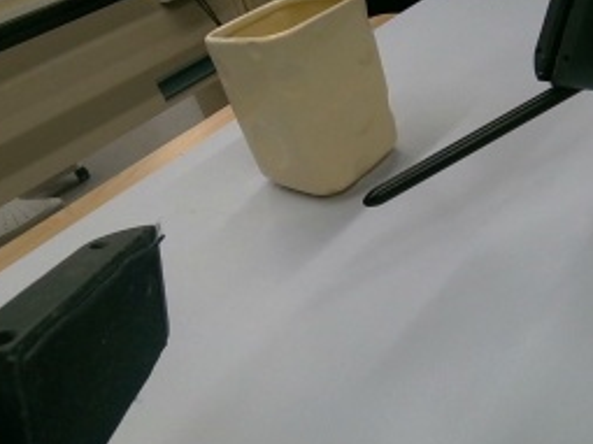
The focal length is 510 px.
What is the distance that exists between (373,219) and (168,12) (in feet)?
4.585

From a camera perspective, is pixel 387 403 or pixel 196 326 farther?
pixel 196 326

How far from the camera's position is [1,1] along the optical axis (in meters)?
1.262

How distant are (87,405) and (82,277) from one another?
0.018 metres

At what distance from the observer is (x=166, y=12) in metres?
1.481

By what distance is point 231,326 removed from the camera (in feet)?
0.872

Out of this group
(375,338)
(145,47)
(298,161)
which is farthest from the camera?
(145,47)

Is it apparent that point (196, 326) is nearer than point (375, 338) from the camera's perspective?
No

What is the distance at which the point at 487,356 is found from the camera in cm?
19.8

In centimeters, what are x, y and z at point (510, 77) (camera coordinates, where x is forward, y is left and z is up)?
(38.0, -16.9, 11.4)

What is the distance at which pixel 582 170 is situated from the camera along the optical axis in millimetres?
266

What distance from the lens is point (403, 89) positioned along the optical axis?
430 mm

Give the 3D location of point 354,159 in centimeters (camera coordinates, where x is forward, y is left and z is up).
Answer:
(31.8, -3.7, 4.0)

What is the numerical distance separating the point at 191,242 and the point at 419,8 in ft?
1.430

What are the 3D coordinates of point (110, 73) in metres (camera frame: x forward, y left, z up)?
(1.450, 0.512, 0.415)

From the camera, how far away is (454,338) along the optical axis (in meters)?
0.211

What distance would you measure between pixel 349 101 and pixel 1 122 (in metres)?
1.288

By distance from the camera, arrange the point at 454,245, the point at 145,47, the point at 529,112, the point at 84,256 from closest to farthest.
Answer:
1. the point at 84,256
2. the point at 529,112
3. the point at 454,245
4. the point at 145,47

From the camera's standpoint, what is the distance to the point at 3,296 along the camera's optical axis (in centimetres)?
36.9

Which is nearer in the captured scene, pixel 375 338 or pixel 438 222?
pixel 375 338

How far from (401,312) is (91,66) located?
1401mm

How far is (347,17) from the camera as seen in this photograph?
11.16 inches

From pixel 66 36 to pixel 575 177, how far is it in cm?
138.8
